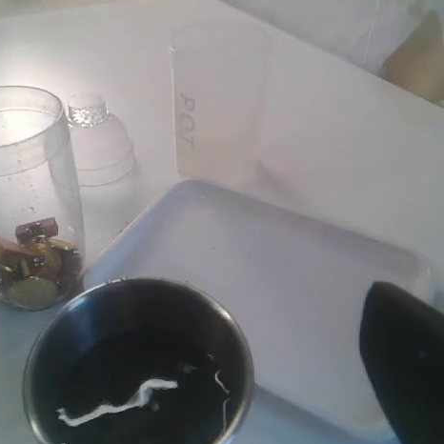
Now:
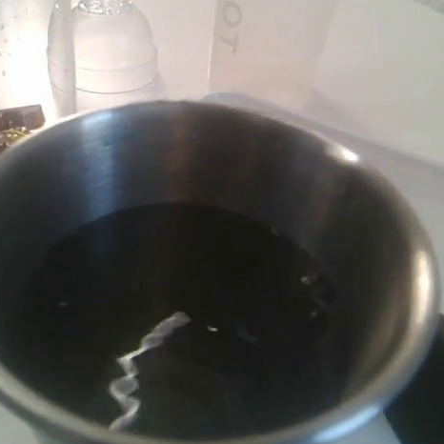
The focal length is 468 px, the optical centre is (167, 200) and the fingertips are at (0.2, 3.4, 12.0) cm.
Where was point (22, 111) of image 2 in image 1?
[41, 224]
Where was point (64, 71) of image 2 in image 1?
[69, 190]
